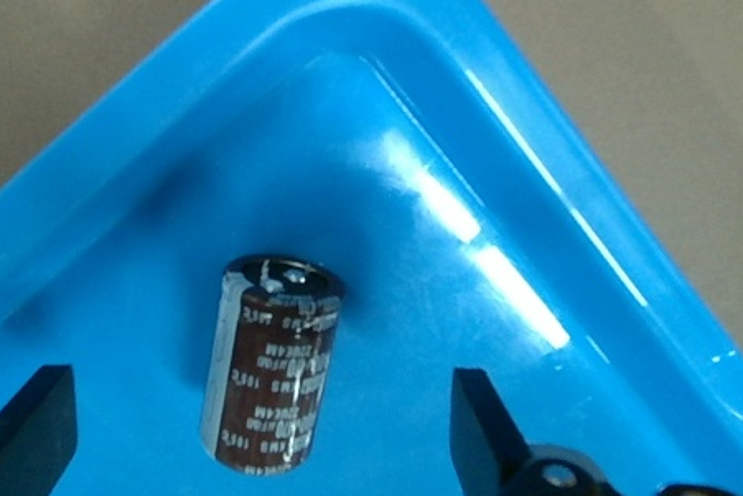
<question>In this camera frame, is the brown capacitor above or below where the gripper is pointing, i.e. should it move up or down? Answer in JSON.</question>
<answer>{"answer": "up"}</answer>
<question>Find the left/right offset of the brown capacitor relative to the tips of the gripper. (in cm) Answer in JSON. Use signs: + is right.</question>
<answer>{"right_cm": 0.4}</answer>
